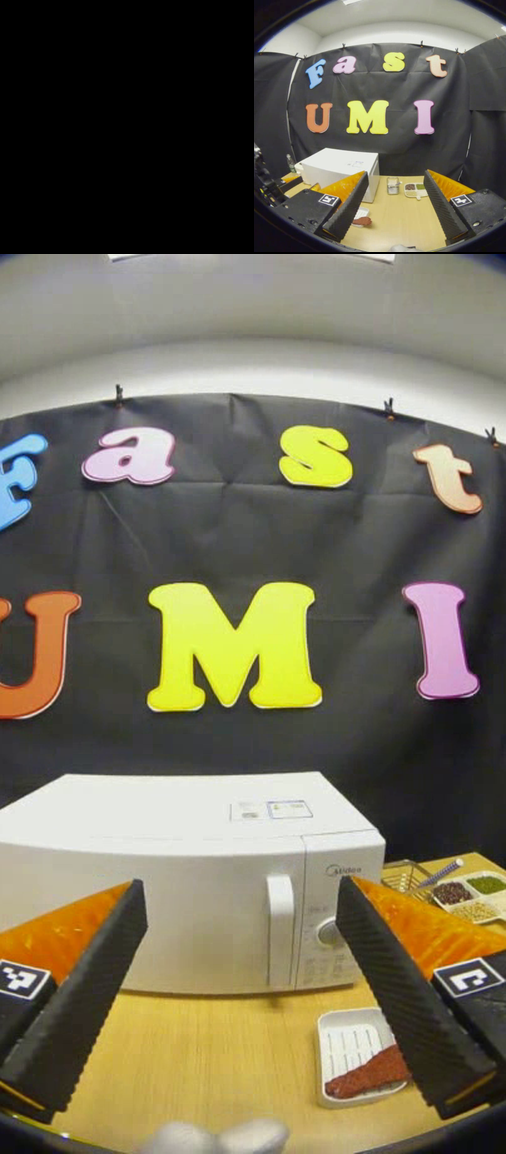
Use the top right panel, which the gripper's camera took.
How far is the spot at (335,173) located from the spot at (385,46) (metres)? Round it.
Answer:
1.24 m.
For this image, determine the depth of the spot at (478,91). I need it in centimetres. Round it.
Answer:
58 cm.
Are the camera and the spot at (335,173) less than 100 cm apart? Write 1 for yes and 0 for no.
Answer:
1
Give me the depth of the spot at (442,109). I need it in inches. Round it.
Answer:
31 in.
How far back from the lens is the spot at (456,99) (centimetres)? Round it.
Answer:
75 cm.
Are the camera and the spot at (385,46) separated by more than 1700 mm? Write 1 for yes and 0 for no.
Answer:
0
